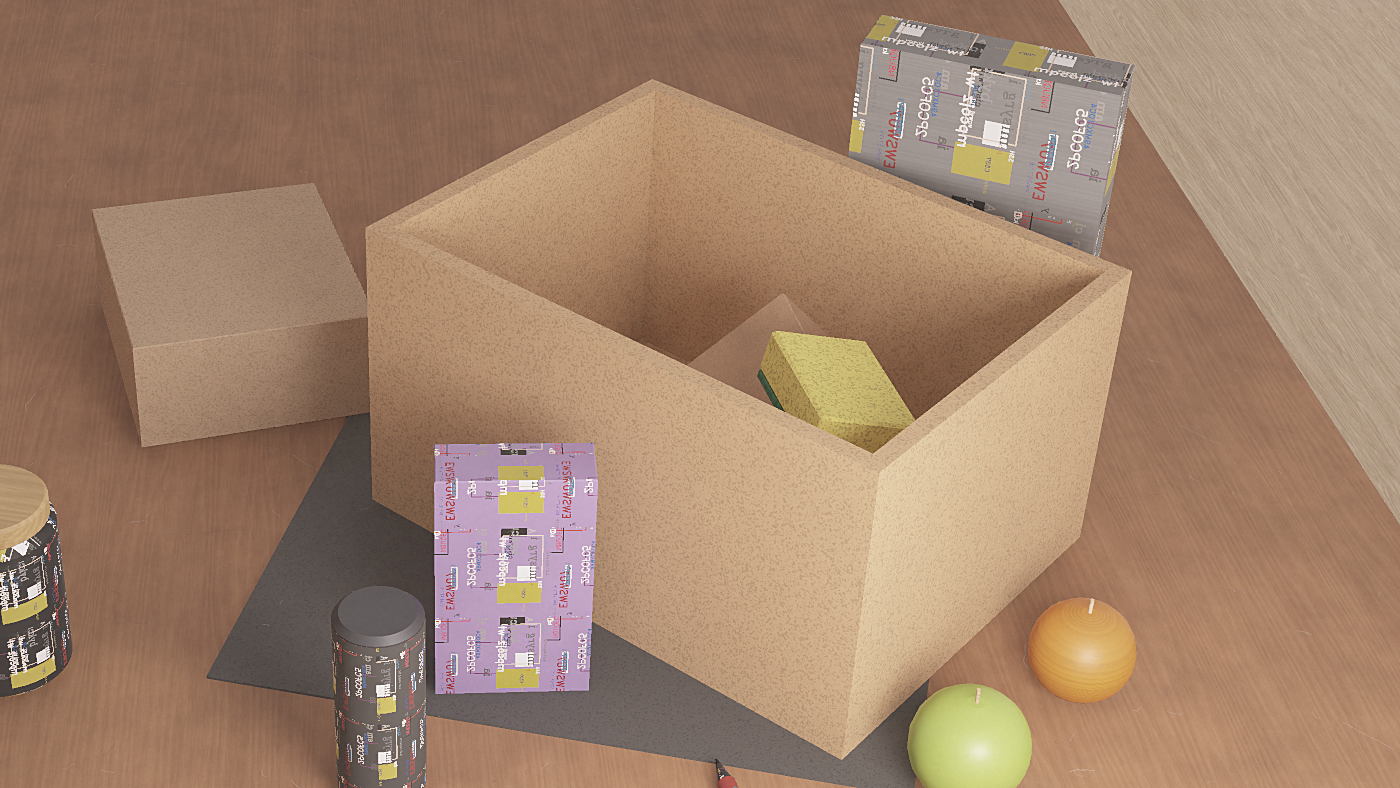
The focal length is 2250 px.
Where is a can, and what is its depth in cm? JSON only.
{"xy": [379, 689], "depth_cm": 127.4}
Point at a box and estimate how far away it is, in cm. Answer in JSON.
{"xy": [232, 313], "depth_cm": 161.0}
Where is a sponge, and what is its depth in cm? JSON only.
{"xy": [833, 388], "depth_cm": 139.3}
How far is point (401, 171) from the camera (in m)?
1.977
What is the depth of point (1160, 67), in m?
4.105
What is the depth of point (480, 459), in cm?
134.4
